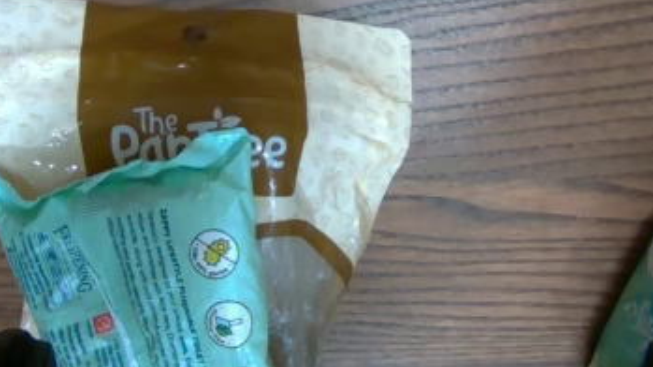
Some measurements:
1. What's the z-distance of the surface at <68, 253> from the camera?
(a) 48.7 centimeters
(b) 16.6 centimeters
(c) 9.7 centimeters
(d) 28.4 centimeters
(b) 16.6 centimeters
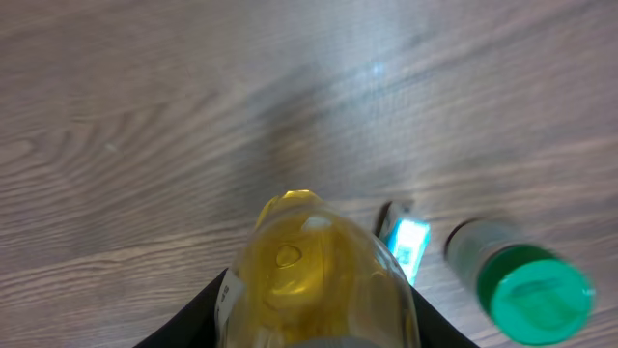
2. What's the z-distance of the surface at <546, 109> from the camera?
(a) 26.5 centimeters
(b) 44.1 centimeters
(a) 26.5 centimeters
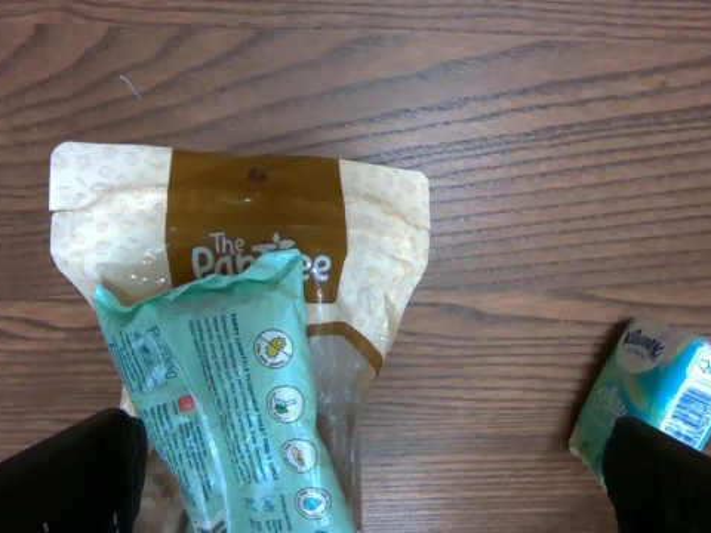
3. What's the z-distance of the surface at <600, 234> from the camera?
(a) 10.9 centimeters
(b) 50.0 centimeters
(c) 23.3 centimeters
(c) 23.3 centimeters
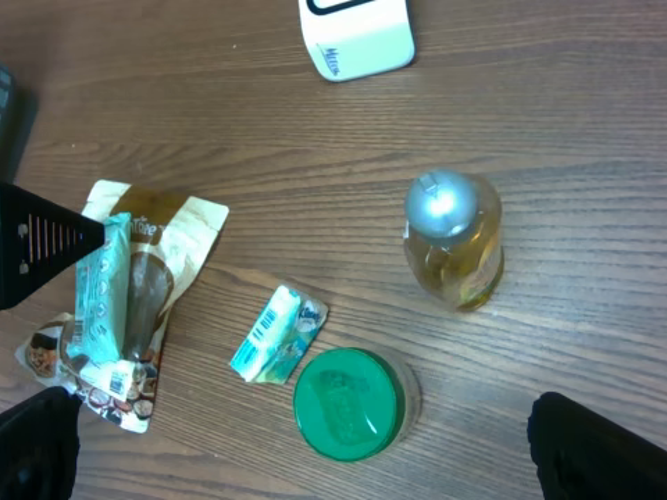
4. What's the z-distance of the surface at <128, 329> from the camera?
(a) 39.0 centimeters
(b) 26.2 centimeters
(a) 39.0 centimeters
